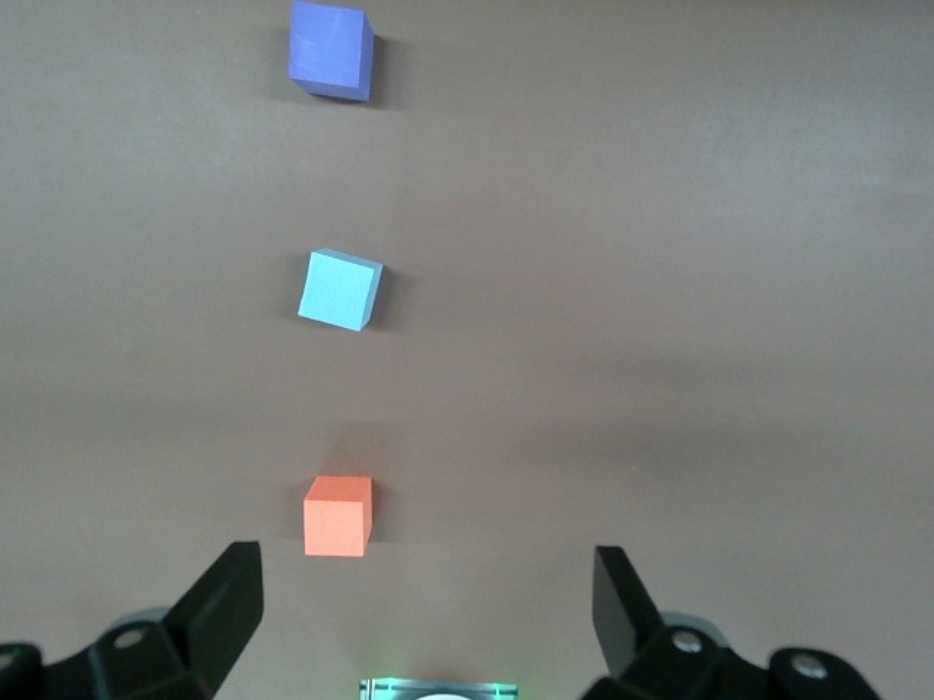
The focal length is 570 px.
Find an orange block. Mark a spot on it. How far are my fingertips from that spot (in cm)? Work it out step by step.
Where the fingertips would meet: at (433, 557), depth ≈ 16.4 cm
Orange block: at (339, 502), depth ≈ 57.7 cm
Ahead = object depth - fingertip depth = 57.7 - 16.4 = 41.3 cm
Right of the fingertips ≈ -12.4 cm
Down from the fingertips ≈ 9.4 cm
Distance = √(ahead² + right² + down²) = √(41.3² + (-12.4)² + 9.4²) = 44.1 cm
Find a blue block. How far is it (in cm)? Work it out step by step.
Pixel: (332, 37)
Opposite edges: (290, 47), (373, 55)
Span in pixels = √((373 - 290)² + (55 - 47)²) = 83 px
Actual span ≈ 7.1 cm
Distance = focal length · actual span / span in pixels = 570 · 7.1 / 83 = 48.8 cm
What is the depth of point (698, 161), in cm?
56.1
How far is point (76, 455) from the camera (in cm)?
61.2
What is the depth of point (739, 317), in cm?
60.1
